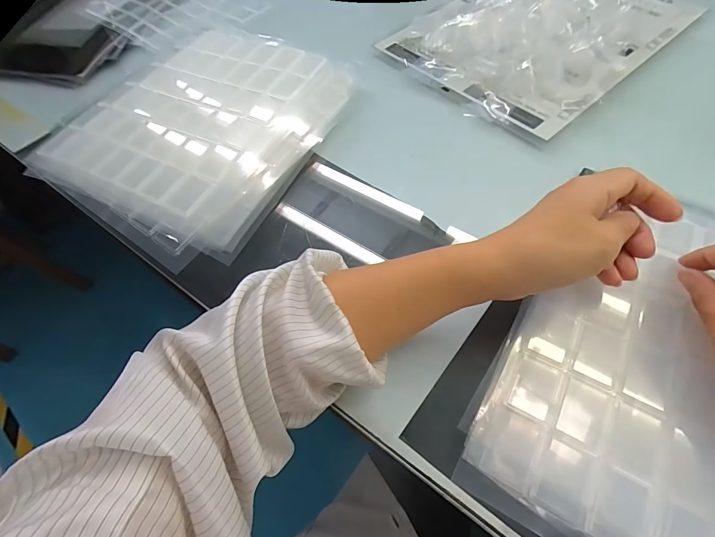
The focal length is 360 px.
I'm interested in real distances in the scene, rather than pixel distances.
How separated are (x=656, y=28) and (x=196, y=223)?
609 millimetres

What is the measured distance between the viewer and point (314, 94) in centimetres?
40.3

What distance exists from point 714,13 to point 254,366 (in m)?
0.729

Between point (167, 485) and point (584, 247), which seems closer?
point (167, 485)

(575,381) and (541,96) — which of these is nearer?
(575,381)

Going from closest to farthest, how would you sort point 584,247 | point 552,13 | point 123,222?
point 584,247
point 123,222
point 552,13

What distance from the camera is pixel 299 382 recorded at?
0.676 feet

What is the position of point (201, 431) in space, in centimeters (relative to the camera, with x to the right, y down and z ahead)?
(-8.1, 8.5, 18.5)

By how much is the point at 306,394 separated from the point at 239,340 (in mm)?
51

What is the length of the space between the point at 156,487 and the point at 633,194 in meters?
0.331

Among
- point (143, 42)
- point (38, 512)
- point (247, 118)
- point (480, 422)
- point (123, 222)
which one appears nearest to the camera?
point (38, 512)

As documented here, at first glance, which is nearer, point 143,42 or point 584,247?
point 584,247

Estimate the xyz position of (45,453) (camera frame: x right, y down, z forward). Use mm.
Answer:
(-143, 85, 162)

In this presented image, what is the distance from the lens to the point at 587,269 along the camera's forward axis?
208 mm

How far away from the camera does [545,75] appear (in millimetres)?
400

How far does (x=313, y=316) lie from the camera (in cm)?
21.5

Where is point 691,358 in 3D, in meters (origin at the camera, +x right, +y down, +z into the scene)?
(0.225, 0.060, 0.240)

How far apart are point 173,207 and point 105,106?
196 mm

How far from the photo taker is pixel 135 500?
158 mm

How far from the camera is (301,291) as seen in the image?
22.4cm

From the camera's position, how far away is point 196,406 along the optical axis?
19.7 centimetres

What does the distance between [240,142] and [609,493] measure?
1.303 ft

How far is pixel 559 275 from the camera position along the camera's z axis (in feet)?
0.691
